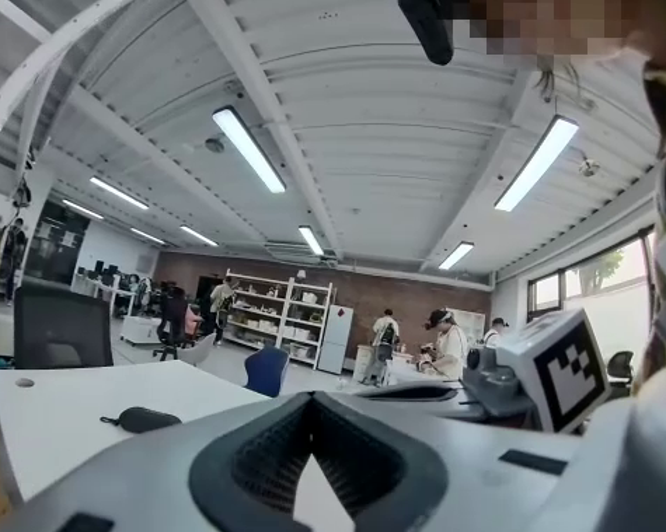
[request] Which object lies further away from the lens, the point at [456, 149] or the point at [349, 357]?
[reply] the point at [349, 357]
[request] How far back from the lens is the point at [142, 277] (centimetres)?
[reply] approximately 460 cm
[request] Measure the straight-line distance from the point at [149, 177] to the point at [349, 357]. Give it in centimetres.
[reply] approximately 571 cm
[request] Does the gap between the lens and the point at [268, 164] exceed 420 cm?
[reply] nope
